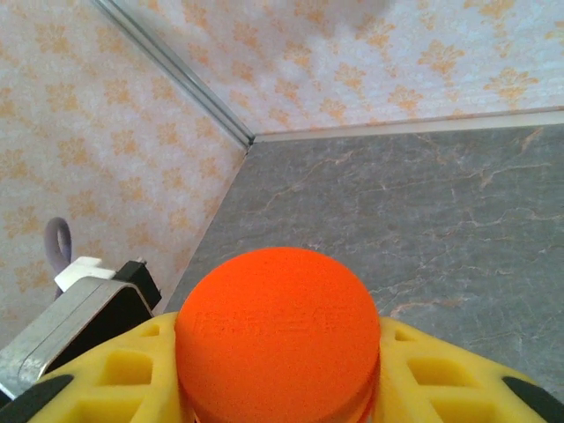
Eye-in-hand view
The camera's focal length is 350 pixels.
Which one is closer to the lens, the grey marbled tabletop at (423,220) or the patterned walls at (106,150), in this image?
The grey marbled tabletop.
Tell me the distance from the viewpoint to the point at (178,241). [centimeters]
77.6 centimeters.
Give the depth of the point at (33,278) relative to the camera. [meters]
0.585 meters.
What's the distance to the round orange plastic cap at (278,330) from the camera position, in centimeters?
7.4 centimeters.
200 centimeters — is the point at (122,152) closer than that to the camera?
Yes.
